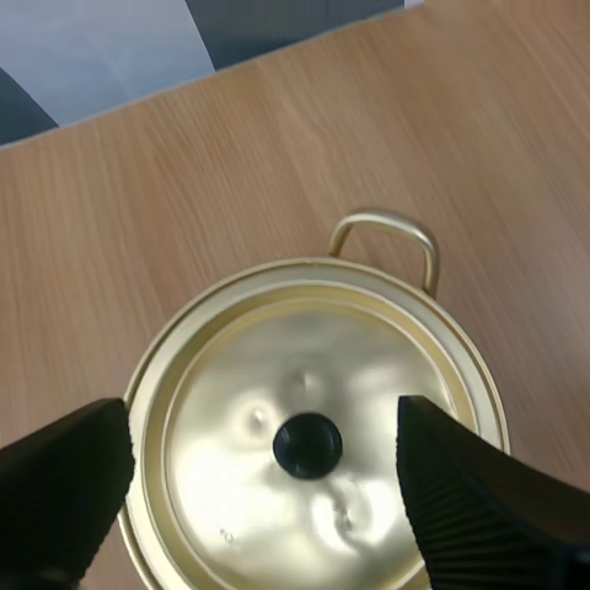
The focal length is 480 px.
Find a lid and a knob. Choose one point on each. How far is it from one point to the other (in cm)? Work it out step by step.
Lid: pixel (283, 370), depth ~ 22.1 cm
Knob: pixel (306, 446), depth ~ 18.2 cm
Offset in the image plane ~ 2.6 cm
Depth offset = 22.1 - 18.2 = 3.9 cm
Total distance = sqrt(offset in the image plane**2 + depth offset**2) = sqrt(2.6**2 + 3.9**2) = 4.7 cm
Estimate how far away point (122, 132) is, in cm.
35.5
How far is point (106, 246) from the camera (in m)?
0.33
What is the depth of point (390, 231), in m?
0.31
